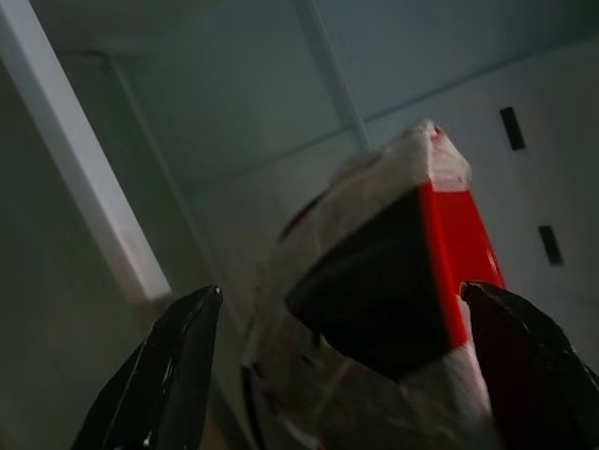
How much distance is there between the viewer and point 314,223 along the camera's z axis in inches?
5.05

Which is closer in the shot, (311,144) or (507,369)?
(507,369)

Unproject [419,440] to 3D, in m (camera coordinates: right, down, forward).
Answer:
(0.024, 0.044, 0.100)

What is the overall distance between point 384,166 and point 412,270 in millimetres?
26

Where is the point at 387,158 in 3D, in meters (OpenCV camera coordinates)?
(0.020, -0.015, 0.115)

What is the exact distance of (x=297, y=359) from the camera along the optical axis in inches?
4.56

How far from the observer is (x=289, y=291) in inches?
4.71

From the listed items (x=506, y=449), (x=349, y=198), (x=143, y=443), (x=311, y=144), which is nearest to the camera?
(x=143, y=443)

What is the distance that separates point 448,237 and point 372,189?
0.065 ft

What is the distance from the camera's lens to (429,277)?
0.331ft

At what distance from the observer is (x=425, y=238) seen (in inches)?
4.03

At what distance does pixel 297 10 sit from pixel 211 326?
29.1 cm

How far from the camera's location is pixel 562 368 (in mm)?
76

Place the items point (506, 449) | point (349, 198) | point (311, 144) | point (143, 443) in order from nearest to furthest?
point (143, 443) → point (506, 449) → point (349, 198) → point (311, 144)

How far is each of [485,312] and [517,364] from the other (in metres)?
0.013

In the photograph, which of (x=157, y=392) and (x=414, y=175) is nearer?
(x=157, y=392)

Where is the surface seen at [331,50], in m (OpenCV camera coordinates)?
(0.022, -0.121, 0.341)

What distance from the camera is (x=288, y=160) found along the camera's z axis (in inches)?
14.44

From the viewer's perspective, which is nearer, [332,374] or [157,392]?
[157,392]

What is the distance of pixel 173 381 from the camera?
0.077 meters

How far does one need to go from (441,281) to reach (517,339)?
20 millimetres

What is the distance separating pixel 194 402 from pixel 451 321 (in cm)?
5.2

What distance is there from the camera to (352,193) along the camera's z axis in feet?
0.387
